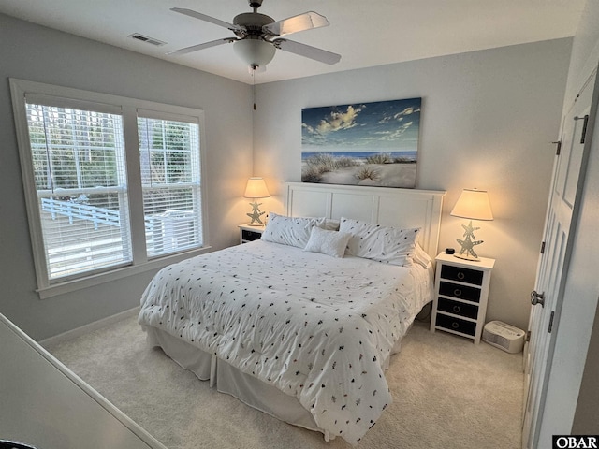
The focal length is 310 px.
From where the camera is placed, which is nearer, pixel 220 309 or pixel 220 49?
pixel 220 309

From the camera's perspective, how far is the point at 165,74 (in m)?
3.39

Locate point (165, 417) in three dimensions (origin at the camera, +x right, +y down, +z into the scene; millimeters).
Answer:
(-869, 1251, 2018)

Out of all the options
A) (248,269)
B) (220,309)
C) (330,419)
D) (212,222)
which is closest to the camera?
(330,419)

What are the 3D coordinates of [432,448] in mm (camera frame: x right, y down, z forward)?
(778, 1308, 1818)

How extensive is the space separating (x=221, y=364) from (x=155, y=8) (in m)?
2.57

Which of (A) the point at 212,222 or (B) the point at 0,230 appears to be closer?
(B) the point at 0,230

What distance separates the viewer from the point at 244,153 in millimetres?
4496

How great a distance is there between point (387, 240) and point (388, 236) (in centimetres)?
5

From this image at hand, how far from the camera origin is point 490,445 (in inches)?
72.9

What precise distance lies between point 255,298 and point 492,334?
2258mm

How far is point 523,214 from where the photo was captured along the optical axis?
2889mm

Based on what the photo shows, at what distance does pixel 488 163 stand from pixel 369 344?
223cm

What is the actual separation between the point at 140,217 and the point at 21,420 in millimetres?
2873

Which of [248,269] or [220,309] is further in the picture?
[248,269]

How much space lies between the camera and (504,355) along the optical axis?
2746 mm

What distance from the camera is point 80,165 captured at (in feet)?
9.35

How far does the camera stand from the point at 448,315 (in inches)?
121

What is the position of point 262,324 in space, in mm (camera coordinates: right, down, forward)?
(-243, 654, 2045)

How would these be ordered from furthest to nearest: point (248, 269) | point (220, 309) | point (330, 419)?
point (248, 269) > point (220, 309) > point (330, 419)

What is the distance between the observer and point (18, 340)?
3.51 ft

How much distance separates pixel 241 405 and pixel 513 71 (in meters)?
3.55

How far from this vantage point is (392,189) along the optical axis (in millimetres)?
3477
